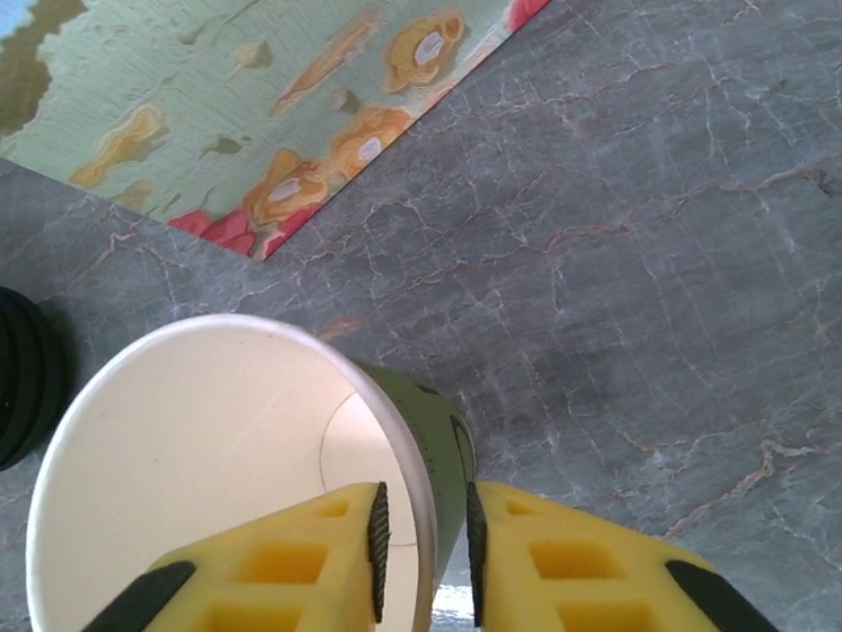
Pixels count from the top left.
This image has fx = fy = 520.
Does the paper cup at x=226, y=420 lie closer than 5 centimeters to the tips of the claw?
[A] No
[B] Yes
[A] No
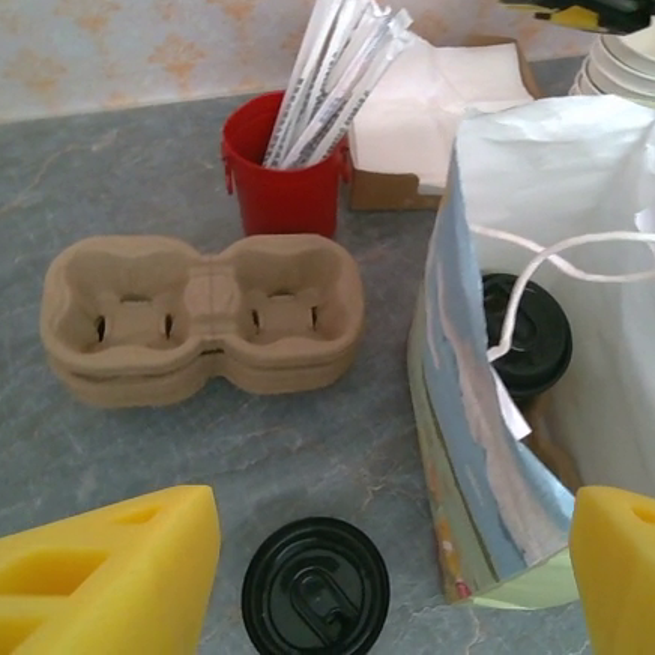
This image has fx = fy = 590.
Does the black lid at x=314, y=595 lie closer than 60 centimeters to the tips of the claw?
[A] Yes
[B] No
[A] Yes
